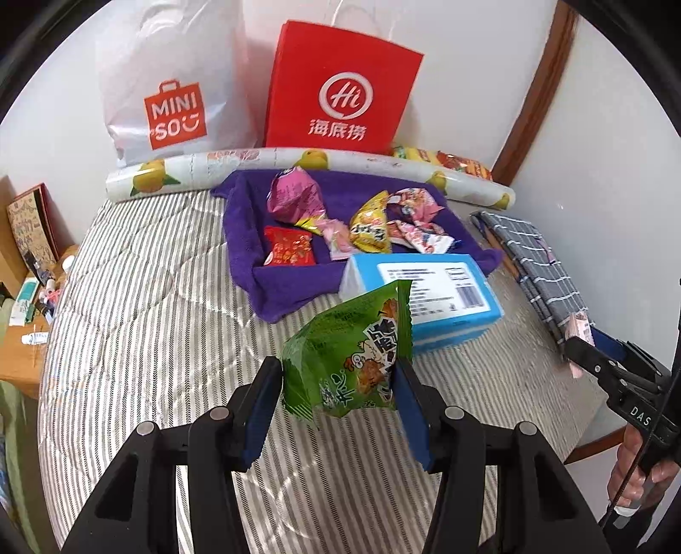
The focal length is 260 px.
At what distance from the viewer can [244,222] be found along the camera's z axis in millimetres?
263

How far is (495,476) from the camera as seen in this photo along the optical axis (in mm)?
182

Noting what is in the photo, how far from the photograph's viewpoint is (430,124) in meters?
0.508

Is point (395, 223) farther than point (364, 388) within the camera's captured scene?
Yes

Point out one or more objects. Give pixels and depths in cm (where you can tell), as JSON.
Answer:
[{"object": "box", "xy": [434, 294], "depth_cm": 22.7}, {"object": "white Miniso bag", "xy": [170, 93]}, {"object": "red paper bag", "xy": [341, 89], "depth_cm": 31.1}, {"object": "green snack bag", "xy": [353, 353], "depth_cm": 11.2}, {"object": "purple towel", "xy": [290, 281], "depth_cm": 23.7}, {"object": "fruit-print roll", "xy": [256, 164], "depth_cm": 33.0}]

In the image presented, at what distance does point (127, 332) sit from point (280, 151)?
12.29 inches

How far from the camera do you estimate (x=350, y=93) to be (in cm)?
32.0

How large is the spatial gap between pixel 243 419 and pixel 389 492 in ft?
0.554

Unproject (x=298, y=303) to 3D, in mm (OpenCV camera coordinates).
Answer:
(-37, 8, 254)

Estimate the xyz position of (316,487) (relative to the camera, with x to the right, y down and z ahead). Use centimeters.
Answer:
(-1.6, 14.5, 16.0)

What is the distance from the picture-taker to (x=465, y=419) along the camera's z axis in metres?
0.070

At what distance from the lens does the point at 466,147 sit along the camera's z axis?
583mm

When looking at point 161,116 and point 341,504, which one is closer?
point 341,504

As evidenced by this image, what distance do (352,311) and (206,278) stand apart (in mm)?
197

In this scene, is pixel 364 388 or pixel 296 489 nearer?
pixel 364 388

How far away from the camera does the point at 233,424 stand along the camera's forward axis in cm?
7.2

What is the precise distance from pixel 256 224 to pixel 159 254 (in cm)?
12.6

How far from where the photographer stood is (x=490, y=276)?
37.5 centimetres
